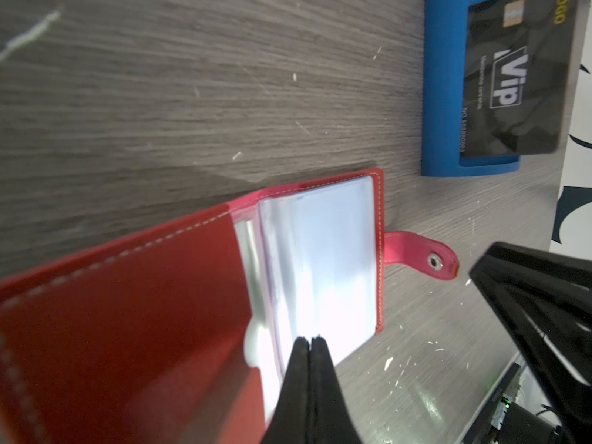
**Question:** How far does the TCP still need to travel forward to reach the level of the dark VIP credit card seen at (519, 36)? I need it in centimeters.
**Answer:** 10.8

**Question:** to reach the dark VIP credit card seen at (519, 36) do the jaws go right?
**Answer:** Yes.

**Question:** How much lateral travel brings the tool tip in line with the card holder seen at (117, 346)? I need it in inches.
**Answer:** 2.3 left

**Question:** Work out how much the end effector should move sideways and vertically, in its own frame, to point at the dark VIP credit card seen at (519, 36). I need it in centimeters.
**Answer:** 12.6 right, then 11.0 up

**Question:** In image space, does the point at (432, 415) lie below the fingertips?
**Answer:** Yes.

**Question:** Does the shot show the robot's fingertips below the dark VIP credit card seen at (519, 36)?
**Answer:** Yes.

